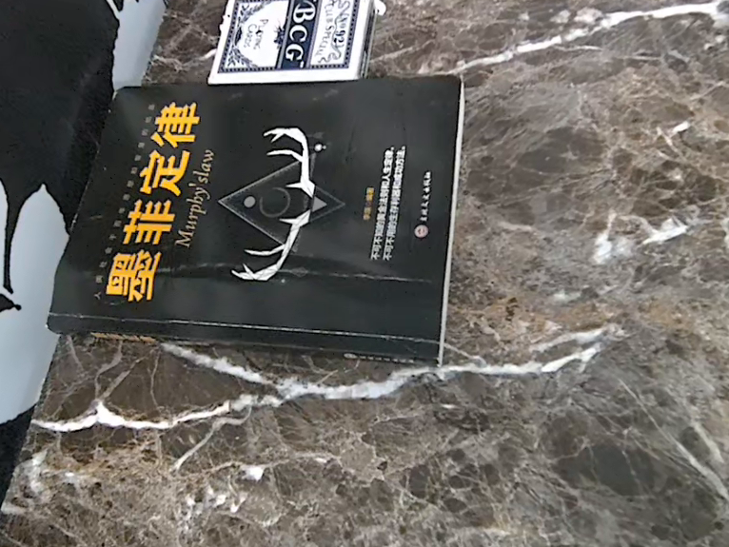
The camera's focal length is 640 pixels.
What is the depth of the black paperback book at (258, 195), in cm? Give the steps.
Physical size ~ 14.3 cm
Edges: (246, 343), (267, 85)
Size in pixels = sqrt((267 - 246)**2 + (343 - 85)**2) = 259 px
Distance = focal length * physical size / size in pixels = 640 * 14.3 / 259 = 35.3 cm
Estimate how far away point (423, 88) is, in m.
0.341
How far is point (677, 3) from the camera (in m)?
0.348
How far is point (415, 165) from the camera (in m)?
0.325
